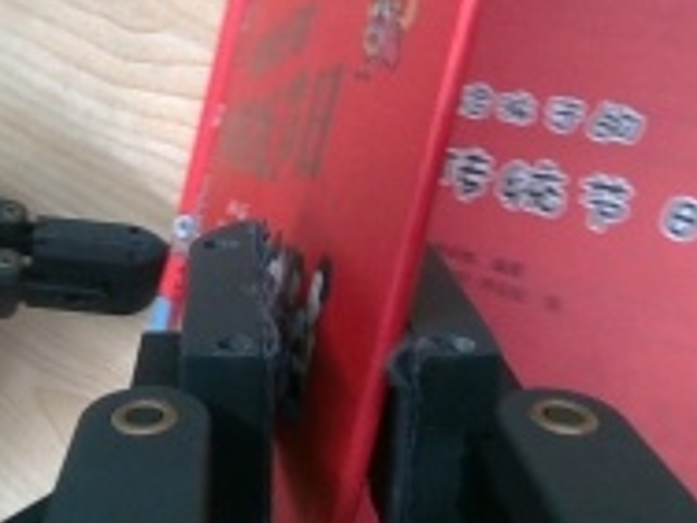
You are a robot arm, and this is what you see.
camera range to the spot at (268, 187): 6.1in
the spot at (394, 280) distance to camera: 3.0in
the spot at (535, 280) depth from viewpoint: 7.9in
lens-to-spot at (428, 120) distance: 2.9in
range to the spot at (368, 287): 3.2in
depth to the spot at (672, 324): 7.5in
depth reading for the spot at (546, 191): 7.9in
